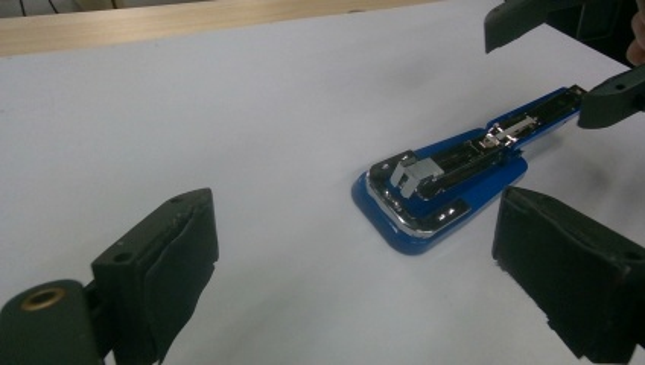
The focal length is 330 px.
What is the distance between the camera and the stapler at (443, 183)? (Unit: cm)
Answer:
18.4cm
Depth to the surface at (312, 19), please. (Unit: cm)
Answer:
34.6cm
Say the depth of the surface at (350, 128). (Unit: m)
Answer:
0.243m
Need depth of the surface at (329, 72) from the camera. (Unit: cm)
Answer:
28.6cm
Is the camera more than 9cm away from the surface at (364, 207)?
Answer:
yep
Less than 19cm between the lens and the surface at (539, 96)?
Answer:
nope
